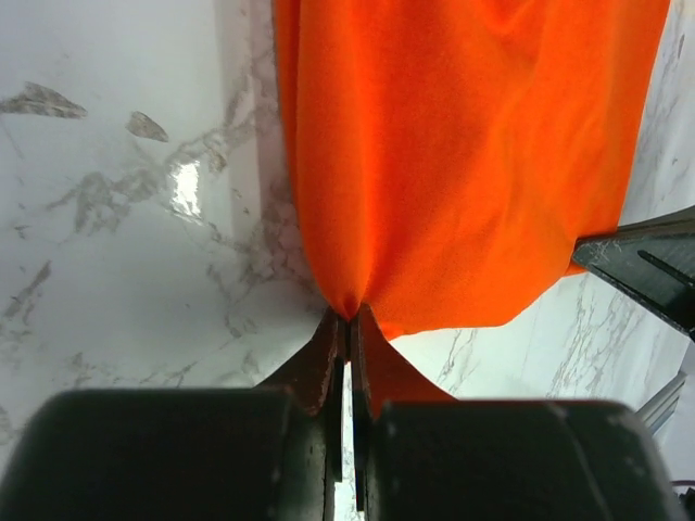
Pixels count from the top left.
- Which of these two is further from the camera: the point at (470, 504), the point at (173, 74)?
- My answer is the point at (173, 74).
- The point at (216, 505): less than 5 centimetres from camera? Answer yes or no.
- yes
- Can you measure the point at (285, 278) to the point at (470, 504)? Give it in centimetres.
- Estimated: 11.2 centimetres.
